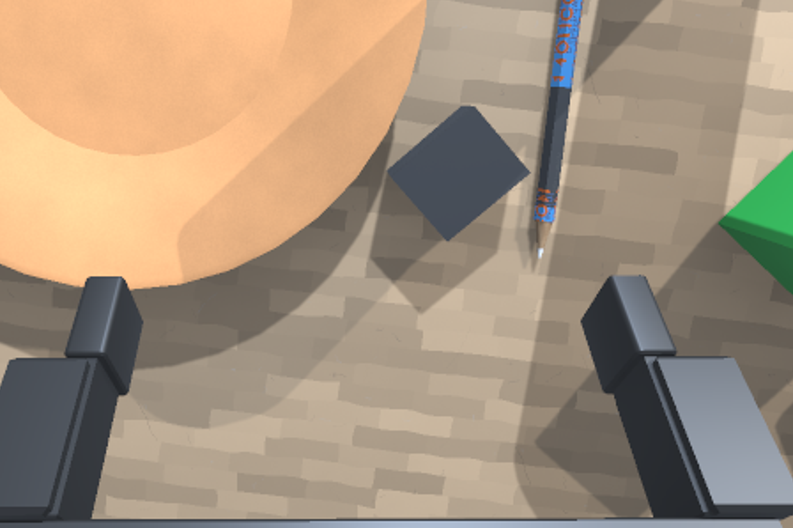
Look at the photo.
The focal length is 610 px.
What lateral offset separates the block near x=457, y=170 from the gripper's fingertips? Right: 37 mm
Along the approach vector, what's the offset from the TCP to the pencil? 104 mm
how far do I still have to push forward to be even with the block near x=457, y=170 70 mm
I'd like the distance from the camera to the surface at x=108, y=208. 222 mm
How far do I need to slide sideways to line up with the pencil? Right: 76 mm
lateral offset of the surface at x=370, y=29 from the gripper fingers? Right: 7 mm
